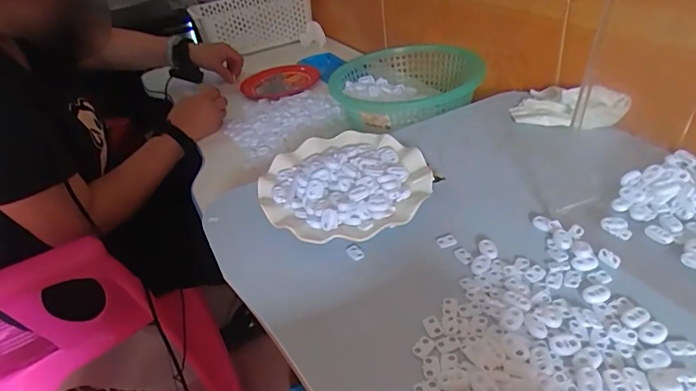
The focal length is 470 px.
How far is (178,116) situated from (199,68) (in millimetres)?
278

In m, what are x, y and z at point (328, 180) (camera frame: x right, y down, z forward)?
(-0.021, -0.016, 0.504)

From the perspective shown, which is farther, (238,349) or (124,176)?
(238,349)

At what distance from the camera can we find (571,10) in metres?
0.568

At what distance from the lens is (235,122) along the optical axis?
2.931ft

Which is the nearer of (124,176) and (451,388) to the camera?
(451,388)

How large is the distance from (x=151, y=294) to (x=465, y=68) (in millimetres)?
666

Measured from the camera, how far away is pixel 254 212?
503 millimetres

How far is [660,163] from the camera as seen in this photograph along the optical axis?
1.493 feet

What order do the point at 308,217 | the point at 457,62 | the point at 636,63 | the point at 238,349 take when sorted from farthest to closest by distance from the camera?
1. the point at 238,349
2. the point at 457,62
3. the point at 636,63
4. the point at 308,217

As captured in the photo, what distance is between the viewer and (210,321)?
125.6 cm

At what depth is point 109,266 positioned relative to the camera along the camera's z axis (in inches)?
28.54

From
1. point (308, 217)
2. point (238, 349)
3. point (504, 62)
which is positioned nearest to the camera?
point (308, 217)

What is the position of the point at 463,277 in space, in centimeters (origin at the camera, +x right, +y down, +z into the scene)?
(10.1, 7.2, 40.8)

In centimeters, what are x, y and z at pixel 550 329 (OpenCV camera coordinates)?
(15.3, 10.2, 35.3)

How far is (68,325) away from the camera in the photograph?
30.53 inches

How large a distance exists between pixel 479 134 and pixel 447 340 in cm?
32.4

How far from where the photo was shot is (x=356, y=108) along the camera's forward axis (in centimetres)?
69.9

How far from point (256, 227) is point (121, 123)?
105.1cm

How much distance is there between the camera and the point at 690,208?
42.5 centimetres

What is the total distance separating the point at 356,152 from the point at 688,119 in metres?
0.332

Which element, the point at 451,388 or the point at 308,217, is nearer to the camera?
the point at 451,388

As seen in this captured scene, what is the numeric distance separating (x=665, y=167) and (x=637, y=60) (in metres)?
0.140
